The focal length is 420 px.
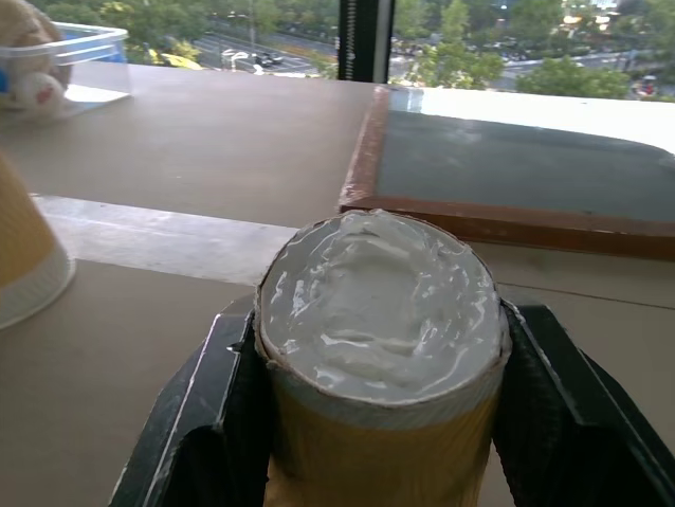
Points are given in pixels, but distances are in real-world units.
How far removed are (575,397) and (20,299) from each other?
8.02 inches

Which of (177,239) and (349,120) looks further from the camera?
(349,120)

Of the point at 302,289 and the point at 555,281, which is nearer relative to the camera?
the point at 302,289

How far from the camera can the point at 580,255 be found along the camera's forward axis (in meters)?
0.226

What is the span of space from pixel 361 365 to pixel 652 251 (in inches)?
9.01

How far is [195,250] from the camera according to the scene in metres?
0.224

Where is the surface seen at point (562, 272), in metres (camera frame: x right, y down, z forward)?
(0.114, 0.010, 0.213)

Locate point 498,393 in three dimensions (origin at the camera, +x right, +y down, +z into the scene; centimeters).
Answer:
(2.7, 2.4, 7.1)

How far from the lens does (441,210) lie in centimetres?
23.6

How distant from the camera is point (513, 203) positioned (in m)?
0.240

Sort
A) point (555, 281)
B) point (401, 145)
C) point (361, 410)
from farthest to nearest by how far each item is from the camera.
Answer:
point (401, 145) > point (555, 281) > point (361, 410)

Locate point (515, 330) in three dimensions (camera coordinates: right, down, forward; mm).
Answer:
(31, 13, 72)

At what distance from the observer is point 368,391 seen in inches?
2.40

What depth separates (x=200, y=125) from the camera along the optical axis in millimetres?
400

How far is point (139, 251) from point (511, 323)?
0.659 ft

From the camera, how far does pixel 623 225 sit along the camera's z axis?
0.224 m

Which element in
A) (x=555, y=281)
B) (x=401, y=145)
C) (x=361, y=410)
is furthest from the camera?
(x=401, y=145)

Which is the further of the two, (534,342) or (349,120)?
(349,120)

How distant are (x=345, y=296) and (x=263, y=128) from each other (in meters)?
0.349

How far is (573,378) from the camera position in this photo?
0.207 ft

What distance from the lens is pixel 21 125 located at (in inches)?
15.28

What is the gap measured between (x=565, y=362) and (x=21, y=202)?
20.5 centimetres
